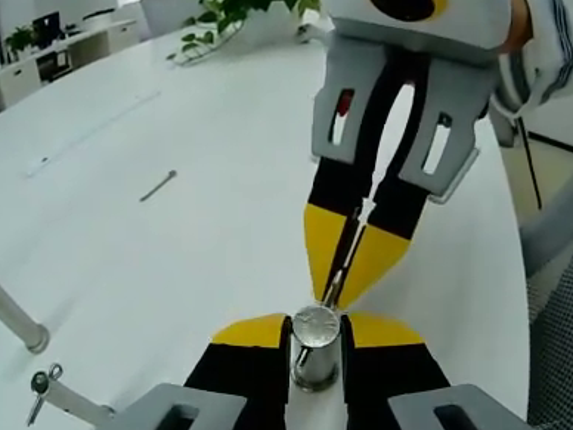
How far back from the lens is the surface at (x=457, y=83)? Approx. 11.1 cm.
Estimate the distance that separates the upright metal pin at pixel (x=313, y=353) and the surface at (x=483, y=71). Approx. 14.3 cm.
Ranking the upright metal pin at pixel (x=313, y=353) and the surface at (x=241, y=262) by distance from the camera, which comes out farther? The surface at (x=241, y=262).
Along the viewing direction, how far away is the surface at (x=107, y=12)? Approx. 248.6 cm.
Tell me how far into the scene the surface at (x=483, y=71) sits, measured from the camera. Approx. 10.5 cm.
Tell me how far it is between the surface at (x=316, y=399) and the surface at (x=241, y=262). Approx. 11.4 cm.
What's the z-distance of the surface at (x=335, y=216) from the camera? Approx. 13.9 cm.
